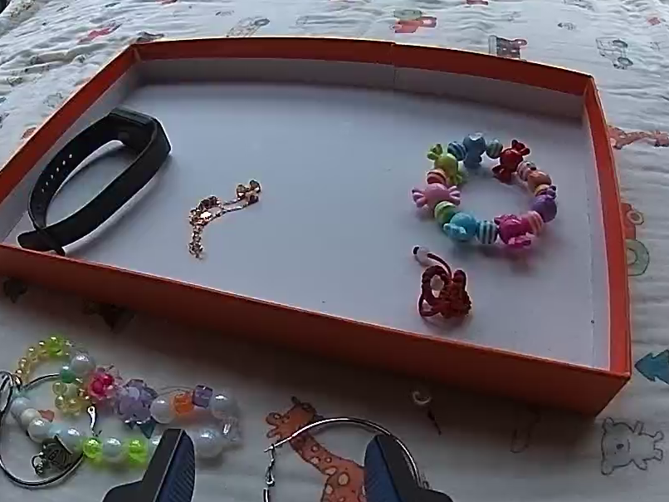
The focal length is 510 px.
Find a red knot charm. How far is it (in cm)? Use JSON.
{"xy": [444, 292], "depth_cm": 17.6}
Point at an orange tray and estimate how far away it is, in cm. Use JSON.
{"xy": [274, 317], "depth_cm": 16.7}
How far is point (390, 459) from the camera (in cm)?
10.5
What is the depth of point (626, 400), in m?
0.148
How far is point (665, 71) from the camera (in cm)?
26.0
